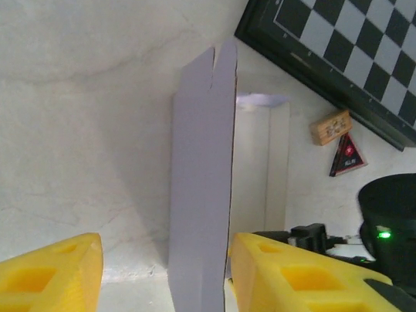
### Teleop here, how wide is the small wooden block at (331, 128) so I can set the jaws? No need to be exact.
33 mm.

